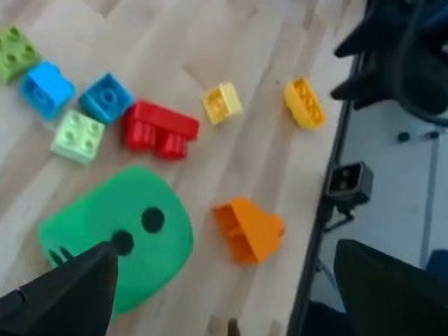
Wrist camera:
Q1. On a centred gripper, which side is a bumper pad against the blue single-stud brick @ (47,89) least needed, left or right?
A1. Right

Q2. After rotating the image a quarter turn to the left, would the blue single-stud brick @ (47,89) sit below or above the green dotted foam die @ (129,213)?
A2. Below

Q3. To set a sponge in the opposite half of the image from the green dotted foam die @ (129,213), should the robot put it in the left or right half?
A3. Right

